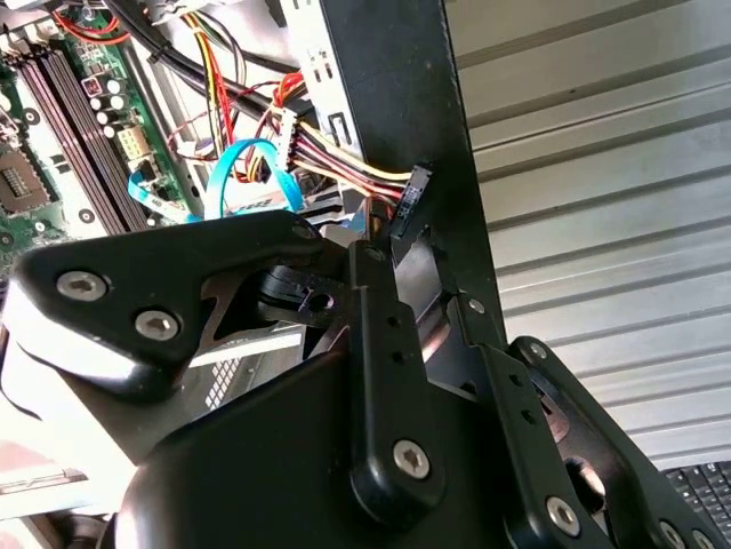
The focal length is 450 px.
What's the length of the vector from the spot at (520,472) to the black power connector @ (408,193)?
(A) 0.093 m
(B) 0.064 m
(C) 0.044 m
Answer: A
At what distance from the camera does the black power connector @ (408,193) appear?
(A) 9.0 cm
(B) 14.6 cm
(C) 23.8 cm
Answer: B
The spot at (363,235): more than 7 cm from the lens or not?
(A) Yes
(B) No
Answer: A
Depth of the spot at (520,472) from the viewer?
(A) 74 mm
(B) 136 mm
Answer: A
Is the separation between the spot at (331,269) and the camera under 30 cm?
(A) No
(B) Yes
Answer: B
